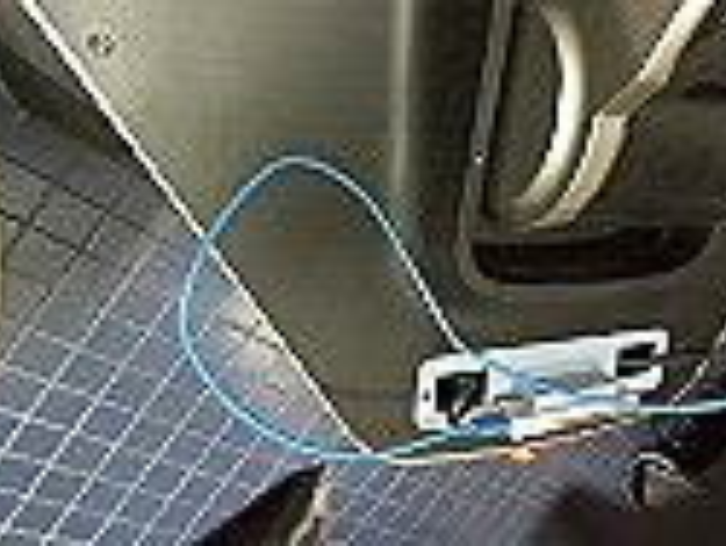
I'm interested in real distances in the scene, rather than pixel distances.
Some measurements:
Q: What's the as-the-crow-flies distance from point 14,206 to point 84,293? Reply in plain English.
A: About 10.7 centimetres apart.
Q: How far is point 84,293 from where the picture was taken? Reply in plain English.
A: About 57.3 centimetres.
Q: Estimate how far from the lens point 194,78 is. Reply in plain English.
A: It's roughly 24.9 centimetres from the lens.
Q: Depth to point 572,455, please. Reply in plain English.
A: I'd say 93.7 centimetres.
